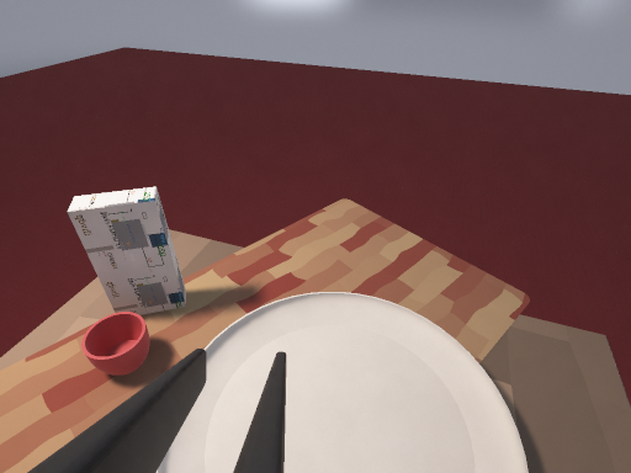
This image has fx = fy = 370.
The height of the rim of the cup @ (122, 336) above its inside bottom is 0.029 m.
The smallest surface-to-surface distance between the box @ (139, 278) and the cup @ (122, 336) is 0.025 m.
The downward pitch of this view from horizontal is 37 deg.
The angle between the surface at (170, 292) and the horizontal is 90 deg.
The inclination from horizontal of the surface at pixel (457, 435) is 0 deg.
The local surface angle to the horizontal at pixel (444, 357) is 22 deg.
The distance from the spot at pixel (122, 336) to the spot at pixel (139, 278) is 0.053 m.
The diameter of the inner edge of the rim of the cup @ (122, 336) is 0.043 m.
